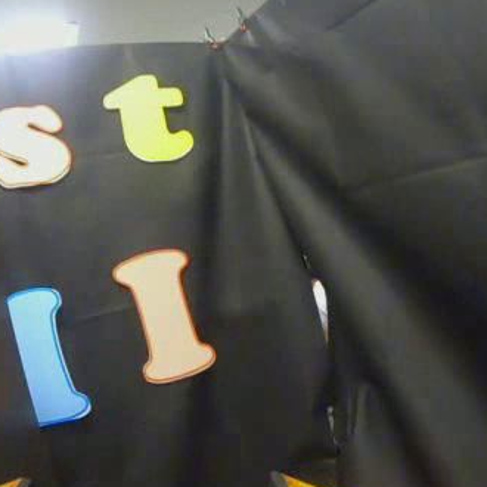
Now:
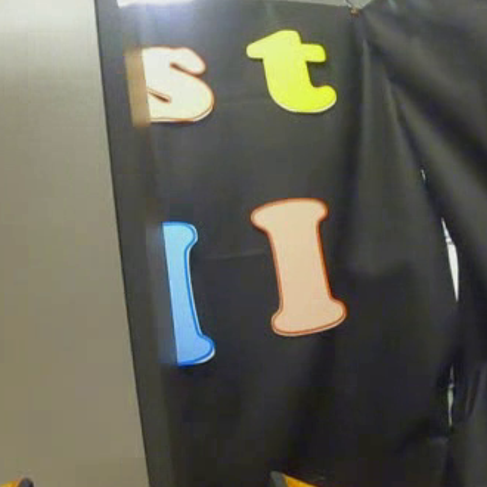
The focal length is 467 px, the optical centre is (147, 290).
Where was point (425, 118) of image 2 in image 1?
[283, 156]
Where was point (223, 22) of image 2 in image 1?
[81, 73]
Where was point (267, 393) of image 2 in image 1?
[150, 437]
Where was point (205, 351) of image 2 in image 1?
[81, 407]
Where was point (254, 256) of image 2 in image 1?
[119, 311]
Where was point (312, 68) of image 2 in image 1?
[169, 113]
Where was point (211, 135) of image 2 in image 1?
[69, 194]
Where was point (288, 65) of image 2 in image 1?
[145, 113]
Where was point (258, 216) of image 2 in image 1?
[120, 272]
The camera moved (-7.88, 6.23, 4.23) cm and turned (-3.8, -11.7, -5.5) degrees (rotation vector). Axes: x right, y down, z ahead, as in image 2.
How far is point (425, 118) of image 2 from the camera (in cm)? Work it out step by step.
In image 1: (283, 156)
Lens distortion: too large to triangulate
Depth by eye: about 82.4 cm
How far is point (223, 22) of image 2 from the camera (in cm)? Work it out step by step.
In image 1: (81, 73)
Lens distortion: too large to triangulate
Depth by eye: about 95.6 cm
